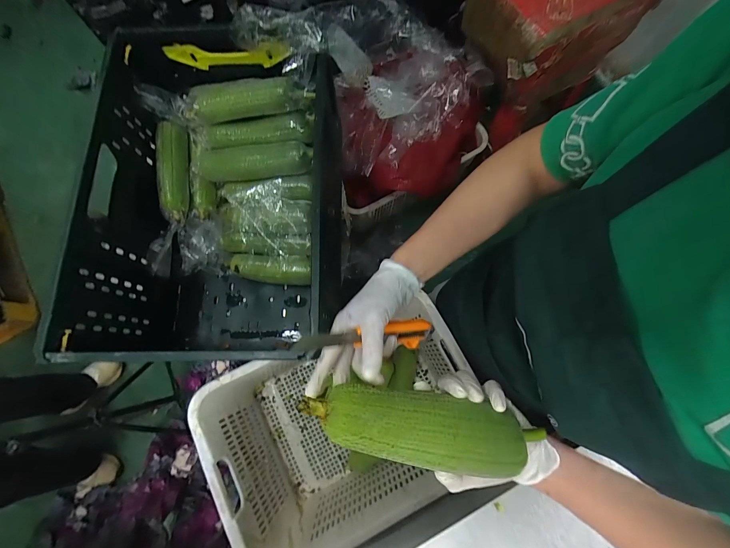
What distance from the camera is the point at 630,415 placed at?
22.6 centimetres

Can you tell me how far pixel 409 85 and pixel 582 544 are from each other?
0.88m

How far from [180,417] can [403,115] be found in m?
1.18

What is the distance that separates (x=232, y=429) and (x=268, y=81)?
750mm

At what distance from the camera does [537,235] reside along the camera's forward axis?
300mm

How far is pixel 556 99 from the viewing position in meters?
0.81

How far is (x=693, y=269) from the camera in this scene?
180 mm

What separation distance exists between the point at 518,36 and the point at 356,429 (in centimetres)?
72.1

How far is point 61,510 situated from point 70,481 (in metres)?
0.19

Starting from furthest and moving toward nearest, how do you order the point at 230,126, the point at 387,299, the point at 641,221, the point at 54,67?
the point at 54,67
the point at 230,126
the point at 387,299
the point at 641,221

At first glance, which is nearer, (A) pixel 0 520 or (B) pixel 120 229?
(B) pixel 120 229

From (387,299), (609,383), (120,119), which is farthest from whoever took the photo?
(120,119)

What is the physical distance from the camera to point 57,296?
43.2 centimetres

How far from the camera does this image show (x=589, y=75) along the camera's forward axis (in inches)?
29.19

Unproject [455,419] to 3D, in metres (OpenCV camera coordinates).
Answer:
(0.079, 0.127, 0.277)

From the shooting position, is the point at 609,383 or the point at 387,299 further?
the point at 387,299

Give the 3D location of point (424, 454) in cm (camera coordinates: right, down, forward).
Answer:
(5.1, 15.3, 26.9)

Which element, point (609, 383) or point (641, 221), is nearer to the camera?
point (641, 221)

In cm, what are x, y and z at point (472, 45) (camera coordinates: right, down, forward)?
(22.7, -48.2, 66.9)

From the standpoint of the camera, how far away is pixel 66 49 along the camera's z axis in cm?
120.3

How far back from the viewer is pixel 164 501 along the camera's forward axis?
1.00 m

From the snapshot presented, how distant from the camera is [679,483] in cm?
20.8

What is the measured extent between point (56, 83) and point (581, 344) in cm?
168.3
